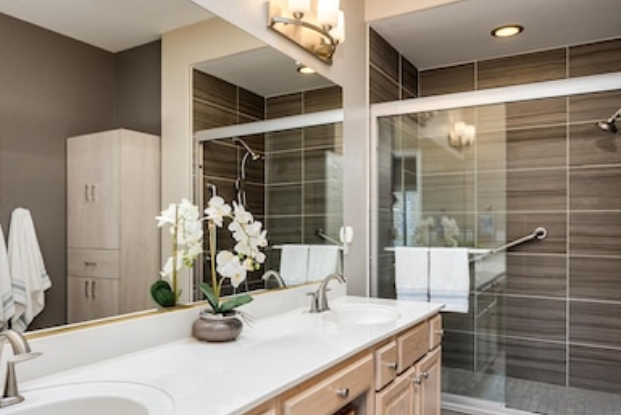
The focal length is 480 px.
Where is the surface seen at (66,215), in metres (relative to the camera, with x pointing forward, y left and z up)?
(1.27, 0.65, -0.02)

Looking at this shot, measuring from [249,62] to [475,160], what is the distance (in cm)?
184

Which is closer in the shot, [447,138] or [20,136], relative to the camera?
[20,136]

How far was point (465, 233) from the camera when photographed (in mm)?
3177

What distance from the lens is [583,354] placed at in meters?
3.21

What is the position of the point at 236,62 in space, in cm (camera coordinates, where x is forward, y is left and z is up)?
(195, 30, 59)

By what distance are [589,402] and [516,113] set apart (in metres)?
1.79

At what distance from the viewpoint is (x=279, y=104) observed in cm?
222

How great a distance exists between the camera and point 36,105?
120 cm

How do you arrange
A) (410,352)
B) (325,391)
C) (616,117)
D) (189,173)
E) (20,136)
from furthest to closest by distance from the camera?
(616,117)
(410,352)
(189,173)
(325,391)
(20,136)

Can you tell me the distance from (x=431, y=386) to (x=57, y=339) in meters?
1.73

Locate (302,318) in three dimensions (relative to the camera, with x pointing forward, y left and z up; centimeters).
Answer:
(206, 4, -47)

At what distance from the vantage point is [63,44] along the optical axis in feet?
4.20

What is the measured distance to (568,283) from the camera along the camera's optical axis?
3256mm

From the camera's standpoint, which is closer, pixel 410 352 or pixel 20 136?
pixel 20 136

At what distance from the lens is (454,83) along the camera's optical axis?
12.2 feet

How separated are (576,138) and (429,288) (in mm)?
1379

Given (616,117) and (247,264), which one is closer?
(247,264)

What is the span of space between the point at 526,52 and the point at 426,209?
4.55 feet

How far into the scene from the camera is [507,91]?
8.93ft

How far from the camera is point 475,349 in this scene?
3.22m

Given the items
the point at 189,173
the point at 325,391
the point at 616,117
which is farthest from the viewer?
the point at 616,117

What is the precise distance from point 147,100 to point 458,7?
2.04m
